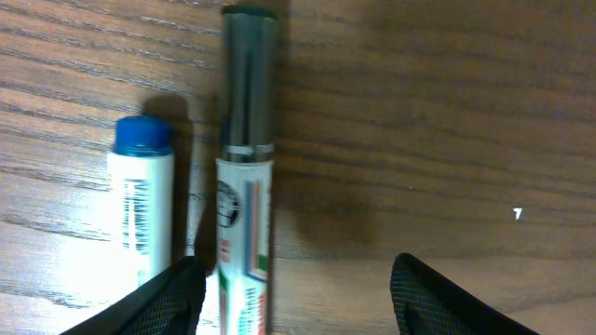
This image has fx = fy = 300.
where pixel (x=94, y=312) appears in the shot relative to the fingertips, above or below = below
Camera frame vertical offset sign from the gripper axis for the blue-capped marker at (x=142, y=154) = up
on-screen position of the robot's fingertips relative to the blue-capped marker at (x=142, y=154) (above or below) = below
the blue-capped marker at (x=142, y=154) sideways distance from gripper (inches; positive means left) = 1.5
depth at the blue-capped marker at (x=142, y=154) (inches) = 3.0
